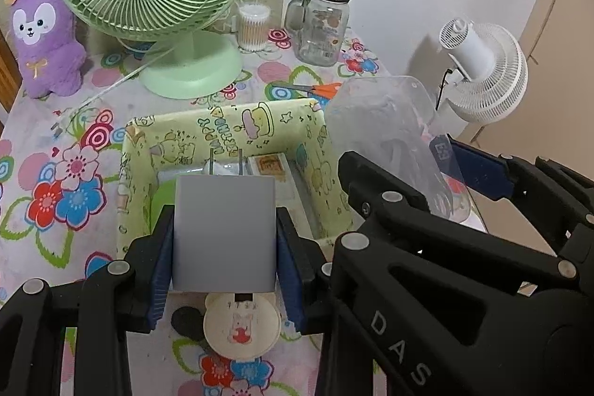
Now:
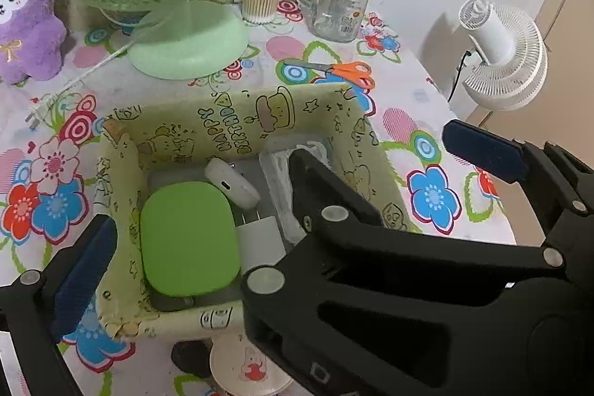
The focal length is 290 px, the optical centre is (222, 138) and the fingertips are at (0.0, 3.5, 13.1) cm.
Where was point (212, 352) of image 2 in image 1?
[206, 317]
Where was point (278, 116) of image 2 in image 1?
[260, 125]
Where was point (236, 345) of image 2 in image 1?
[225, 310]
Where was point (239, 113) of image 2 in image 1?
[229, 123]
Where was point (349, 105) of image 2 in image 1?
[315, 116]
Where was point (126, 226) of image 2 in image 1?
[140, 208]
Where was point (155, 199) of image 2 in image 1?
[163, 190]
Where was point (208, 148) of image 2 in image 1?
[205, 152]
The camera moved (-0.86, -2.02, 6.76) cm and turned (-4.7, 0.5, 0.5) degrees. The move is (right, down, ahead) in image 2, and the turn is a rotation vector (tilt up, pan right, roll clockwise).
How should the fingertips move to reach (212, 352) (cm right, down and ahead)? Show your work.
Same point in image 1: (206, 317)
Lens distortion: too large to triangulate
Estimated depth ≈ 18.7 cm
Right of the camera ≈ -0.8 cm
Down from the camera ≈ 17.3 cm
Offset = (right, down, depth) - fingertips = (-0.8, 17.3, 18.7) - (0.0, 3.5, 13.1) = (-0.8, 13.8, 5.6) cm
Would closing now pinch that exact spot? no
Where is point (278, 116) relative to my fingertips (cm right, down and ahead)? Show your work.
Same point in image 1: (260, 125)
Lens distortion: small
Without the rotation = (260, 125) rotated by (4.7, -0.5, -0.5) degrees = (257, 101)
Disparity in x = 257 - 278 = -21 px
Pixels from centre = 257 - 222 = 35 px
Depth = (focal length · move right - pixels from centre · move ahead) / disparity = (290 · (-0.86) - 35 · 6.76) / (-21) = (-249.4 - 236.6) / (-21) = -486 / (-21) = 23.1 cm
Right of the camera = (x - centre x) · depth / focal length = (278 - 222) · 23.1 / 290 = 4.5 cm
Down from the camera = (y - centre y) · depth / focal length = (116 - 138) · 23.1 / 290 = -1.8 cm
Offset = (right, down, depth) - fingertips = (4.5, -1.8, 23.1) - (0.0, 3.5, 13.1) = (4.5, -5.3, 10.0) cm
Would closing now pinch that exact spot? no
